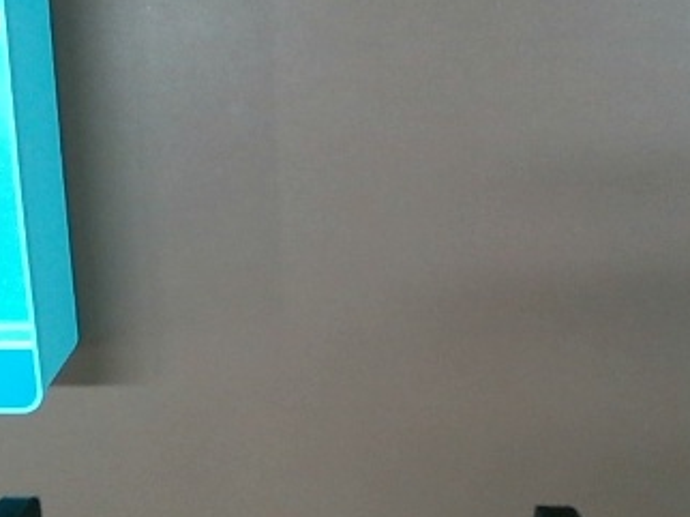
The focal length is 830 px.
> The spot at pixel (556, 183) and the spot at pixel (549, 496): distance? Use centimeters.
25.0 cm
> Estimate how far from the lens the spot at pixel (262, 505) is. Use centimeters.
67.0 cm
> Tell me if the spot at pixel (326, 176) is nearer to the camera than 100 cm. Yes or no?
yes
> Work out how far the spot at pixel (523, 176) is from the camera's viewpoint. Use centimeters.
60.7 cm
